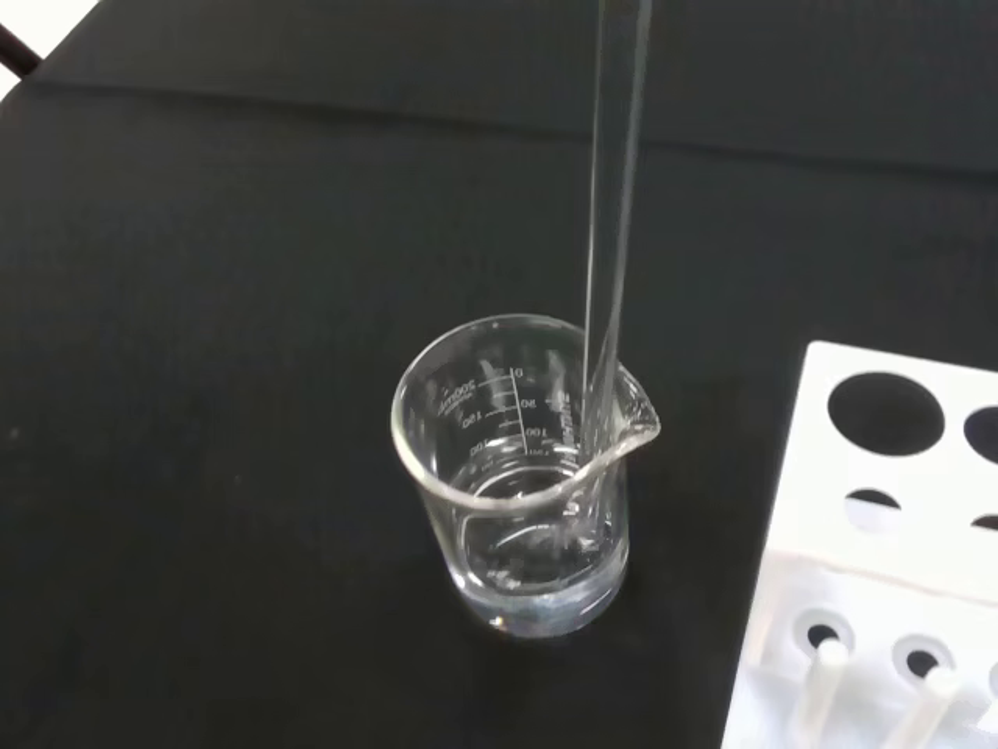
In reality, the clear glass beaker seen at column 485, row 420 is 7.1 centimetres wide.
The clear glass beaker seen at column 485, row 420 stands 9.5 centimetres high.
